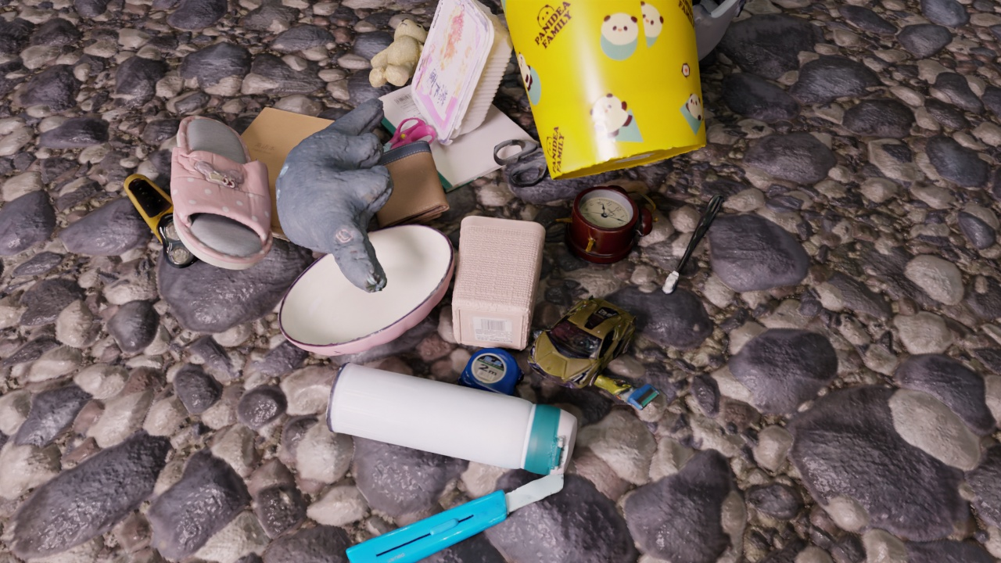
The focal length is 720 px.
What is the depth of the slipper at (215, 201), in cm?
81.5
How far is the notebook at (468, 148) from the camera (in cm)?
96.9
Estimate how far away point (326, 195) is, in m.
0.762
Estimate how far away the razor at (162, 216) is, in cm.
82.3
